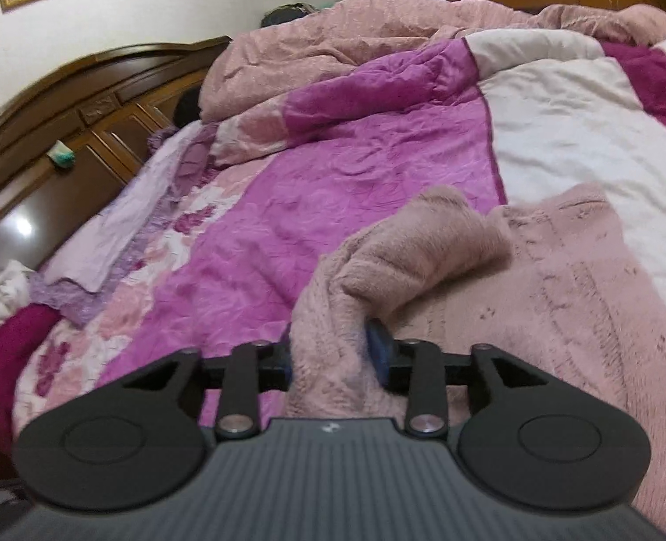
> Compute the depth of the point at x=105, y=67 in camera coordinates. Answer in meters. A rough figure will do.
around 0.91 meters
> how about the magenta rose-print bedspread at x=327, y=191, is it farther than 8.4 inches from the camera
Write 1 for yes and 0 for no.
1
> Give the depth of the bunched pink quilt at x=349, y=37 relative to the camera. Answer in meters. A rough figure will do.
around 0.71 meters
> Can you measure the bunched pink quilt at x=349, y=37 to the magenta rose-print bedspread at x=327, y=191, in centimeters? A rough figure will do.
around 62 centimeters
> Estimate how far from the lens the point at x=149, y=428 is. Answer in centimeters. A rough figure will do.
around 5 centimeters
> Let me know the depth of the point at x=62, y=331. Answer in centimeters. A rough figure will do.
around 39 centimeters
